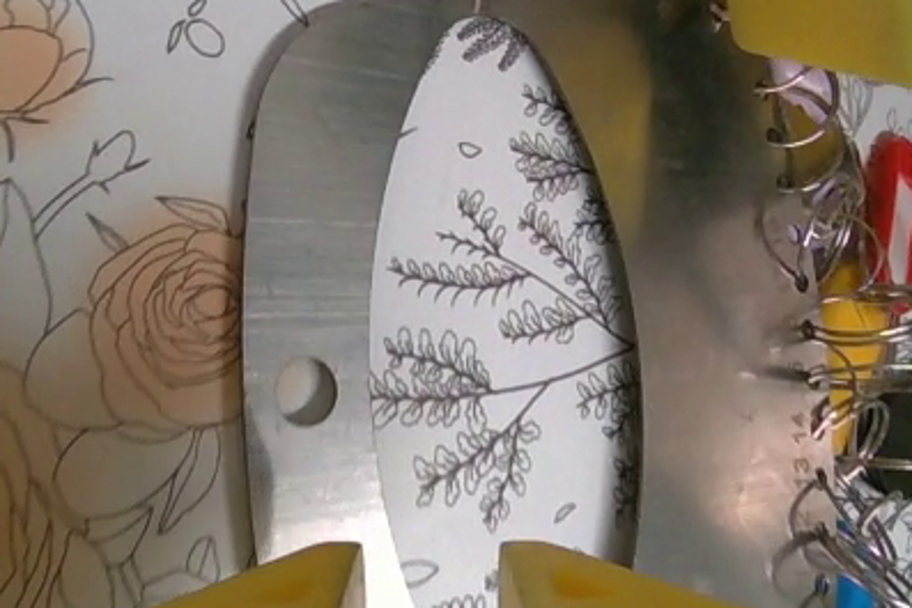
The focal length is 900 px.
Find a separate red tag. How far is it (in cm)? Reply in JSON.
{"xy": [901, 193], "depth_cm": 20.8}
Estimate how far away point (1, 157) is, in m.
0.104
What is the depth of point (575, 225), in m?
0.154
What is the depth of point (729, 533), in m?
0.164
